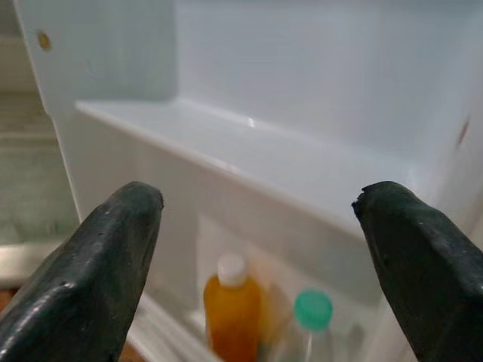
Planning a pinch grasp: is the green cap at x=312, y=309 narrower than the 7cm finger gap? Yes
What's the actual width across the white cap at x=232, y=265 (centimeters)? 3.0cm
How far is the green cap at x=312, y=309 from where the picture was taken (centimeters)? 23.1cm
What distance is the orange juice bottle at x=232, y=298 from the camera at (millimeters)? 310mm
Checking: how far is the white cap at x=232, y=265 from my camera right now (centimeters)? 30.3cm
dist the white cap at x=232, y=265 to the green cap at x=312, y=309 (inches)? 3.8in
